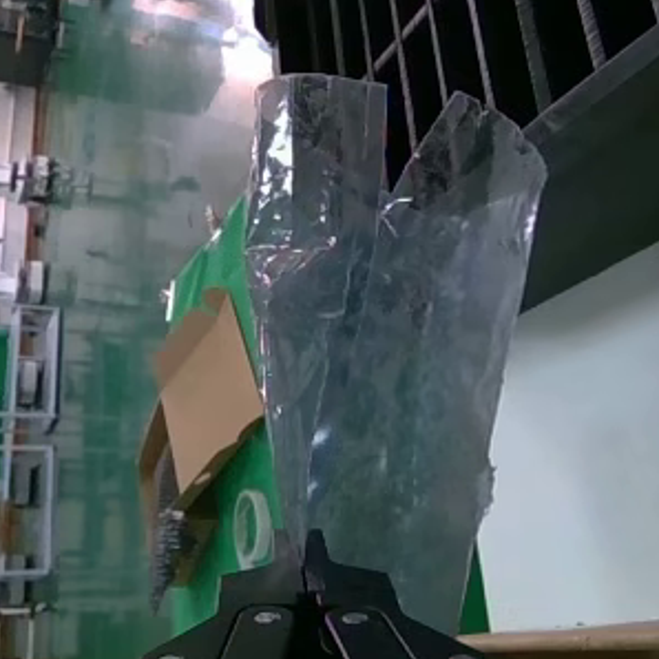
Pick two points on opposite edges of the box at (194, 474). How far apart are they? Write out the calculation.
Real span: about 43.8 cm
Opposite edges: (179, 583), (221, 289)
Span in the image = sqrt((221 - 179)^2 + (583 - 289)^2) = 297 px
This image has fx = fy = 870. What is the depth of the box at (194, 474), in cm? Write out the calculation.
Distance = focal length * real span / span in the image = 870 * 43.8 / 297 = 128.3 cm
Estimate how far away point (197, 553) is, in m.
1.252
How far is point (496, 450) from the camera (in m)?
0.632
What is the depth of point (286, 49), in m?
0.712
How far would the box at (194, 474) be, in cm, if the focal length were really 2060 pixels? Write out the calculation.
Distance = focal length * real span / span in the image = 2060 * 43.8 / 297 = 303.8 cm
